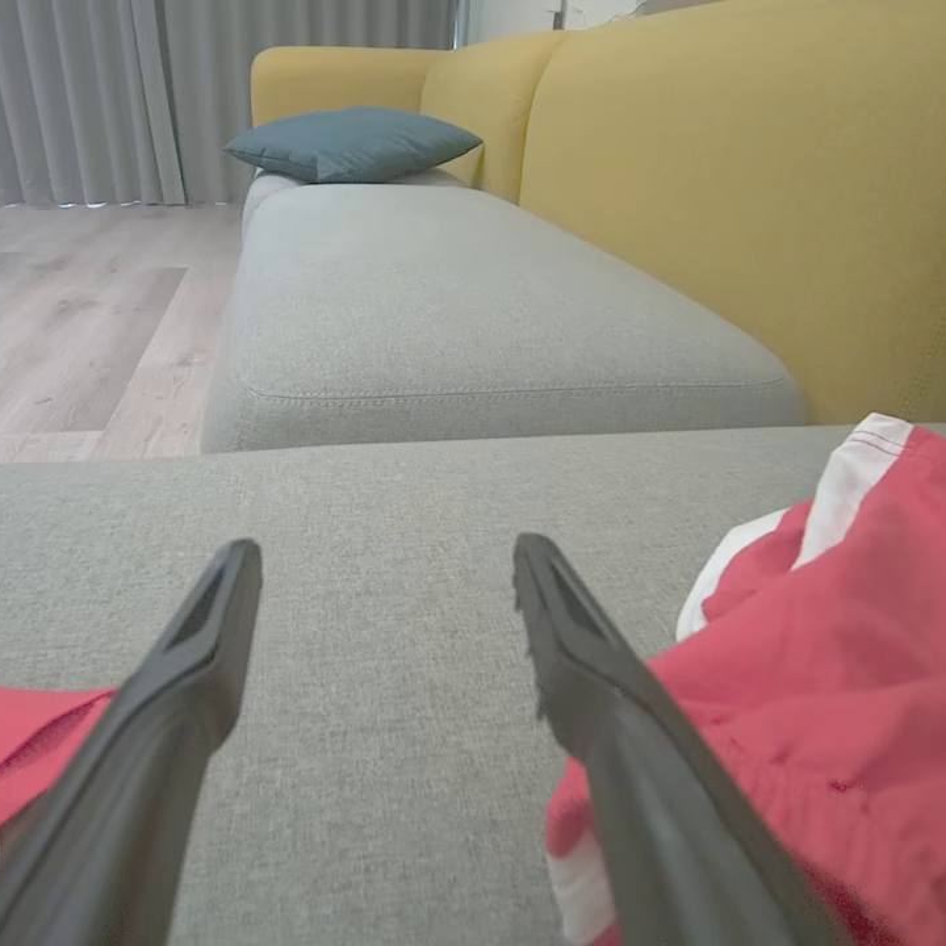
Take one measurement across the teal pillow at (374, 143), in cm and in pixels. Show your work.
Physical size ≈ 65.7 cm
Edges: (226, 147), (481, 141)
Size in pixels = √((481 - 226)² + (147 - 141)²) = 255 px
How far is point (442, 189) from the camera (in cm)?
135.0
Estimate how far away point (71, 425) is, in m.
1.195
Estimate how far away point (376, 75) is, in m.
2.395
